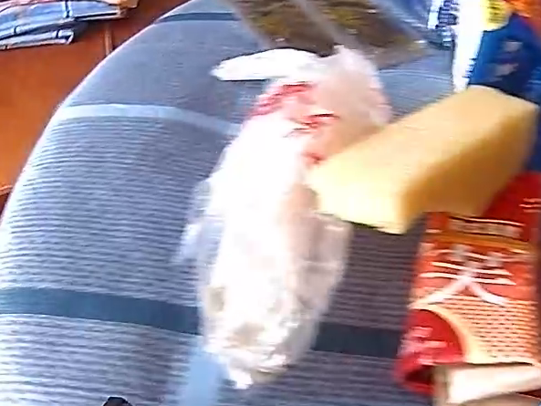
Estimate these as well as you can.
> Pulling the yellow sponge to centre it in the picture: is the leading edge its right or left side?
left
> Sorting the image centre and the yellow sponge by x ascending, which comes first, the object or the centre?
the centre
